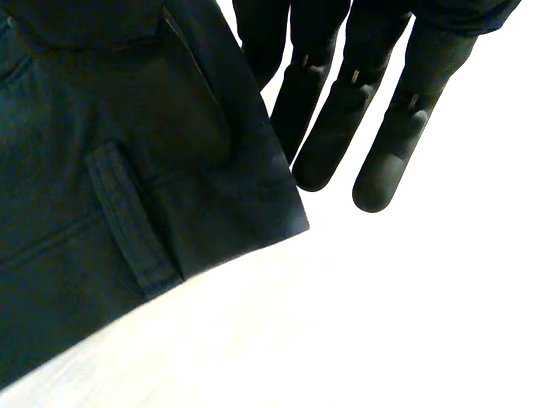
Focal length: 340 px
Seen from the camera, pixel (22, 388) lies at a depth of 43.8 centimetres.
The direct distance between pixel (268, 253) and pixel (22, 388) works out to 37.5 centimetres.
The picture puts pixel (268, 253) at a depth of 53.5 centimetres.
